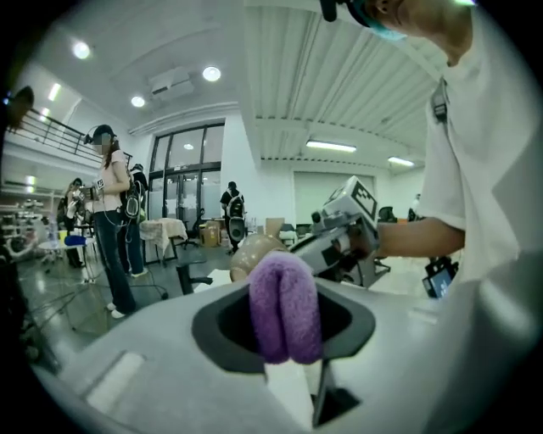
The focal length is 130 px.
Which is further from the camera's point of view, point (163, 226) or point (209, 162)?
point (209, 162)

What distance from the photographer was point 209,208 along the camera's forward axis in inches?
164.75

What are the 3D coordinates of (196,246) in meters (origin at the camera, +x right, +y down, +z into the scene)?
(-2.284, 0.895, 3.159)

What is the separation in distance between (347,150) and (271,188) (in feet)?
8.263

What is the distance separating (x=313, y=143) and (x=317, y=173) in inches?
83.01

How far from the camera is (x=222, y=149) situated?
12.926 ft

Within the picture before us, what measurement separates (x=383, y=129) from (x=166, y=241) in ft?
15.847

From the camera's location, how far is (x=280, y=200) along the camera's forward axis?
423.0cm

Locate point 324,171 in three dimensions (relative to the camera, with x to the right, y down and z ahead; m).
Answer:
(1.688, -1.565, 4.406)

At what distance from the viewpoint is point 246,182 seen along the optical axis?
406.9 cm

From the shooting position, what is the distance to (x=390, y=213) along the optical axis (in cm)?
168.7

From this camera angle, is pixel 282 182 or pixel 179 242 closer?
pixel 179 242

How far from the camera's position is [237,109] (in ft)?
12.814

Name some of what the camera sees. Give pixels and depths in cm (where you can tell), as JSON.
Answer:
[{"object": "bowl", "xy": [250, 253], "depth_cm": 15.5}, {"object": "cloth", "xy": [284, 306]}]

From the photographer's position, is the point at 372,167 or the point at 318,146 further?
the point at 372,167

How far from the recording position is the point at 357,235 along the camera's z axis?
0.154 metres

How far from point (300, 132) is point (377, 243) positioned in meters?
3.114

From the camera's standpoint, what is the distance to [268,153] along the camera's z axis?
3667 millimetres
